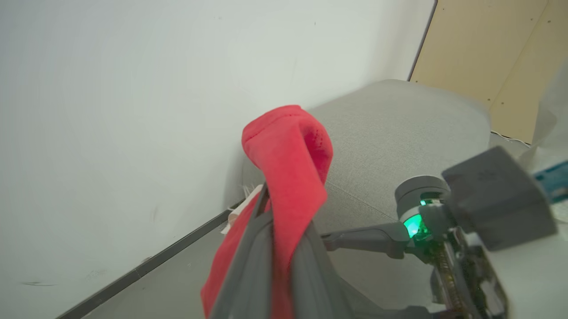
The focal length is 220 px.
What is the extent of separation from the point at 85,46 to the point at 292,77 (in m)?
0.513

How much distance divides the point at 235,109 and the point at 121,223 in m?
0.395

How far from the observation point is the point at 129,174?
1.497ft

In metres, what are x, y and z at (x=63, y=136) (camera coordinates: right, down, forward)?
(-0.379, -0.056, 0.347)

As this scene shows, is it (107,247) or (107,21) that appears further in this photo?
(107,247)

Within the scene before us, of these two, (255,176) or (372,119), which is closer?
(255,176)

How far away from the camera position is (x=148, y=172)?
485mm

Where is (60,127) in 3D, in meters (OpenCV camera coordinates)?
(-0.378, -0.069, 0.339)

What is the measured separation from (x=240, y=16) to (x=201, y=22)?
0.100 metres

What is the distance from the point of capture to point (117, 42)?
35.0cm

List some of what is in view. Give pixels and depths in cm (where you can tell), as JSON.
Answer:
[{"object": "clothing", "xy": [284, 141]}, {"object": "grey seat", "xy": [399, 128], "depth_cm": 62.2}, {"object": "pale wall", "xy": [111, 89], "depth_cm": 37.1}]

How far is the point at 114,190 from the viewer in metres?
0.447

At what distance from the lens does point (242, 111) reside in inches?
23.90

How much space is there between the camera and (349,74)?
3.095 feet

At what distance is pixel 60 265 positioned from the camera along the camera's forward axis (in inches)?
16.39

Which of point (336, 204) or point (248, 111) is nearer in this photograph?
point (336, 204)

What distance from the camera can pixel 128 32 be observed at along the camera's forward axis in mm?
355

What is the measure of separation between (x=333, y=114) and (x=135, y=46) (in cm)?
53.8
